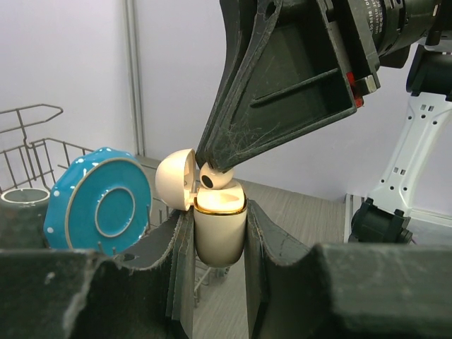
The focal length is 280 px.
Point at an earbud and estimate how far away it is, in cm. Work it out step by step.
Location: (212, 179)
Edge pixels: (200, 174), (229, 181)
Size in the image = sqrt((229 - 200)**2 + (181 - 174)**2) = 30 px
True size ~ 1.4 cm
Distance = focal length * true size / size in the image = 280 * 1.4 / 30 = 13.1 cm
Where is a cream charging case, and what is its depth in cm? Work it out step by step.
Location: (220, 208)
Edge pixels: (175, 152), (241, 253)
Size in the image = sqrt((241 - 175)**2 + (253 - 152)**2) = 121 px
True size ~ 5.0 cm
Distance = focal length * true size / size in the image = 280 * 5.0 / 121 = 11.6 cm
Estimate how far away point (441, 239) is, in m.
0.63
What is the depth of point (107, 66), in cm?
82.2
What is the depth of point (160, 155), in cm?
100.8
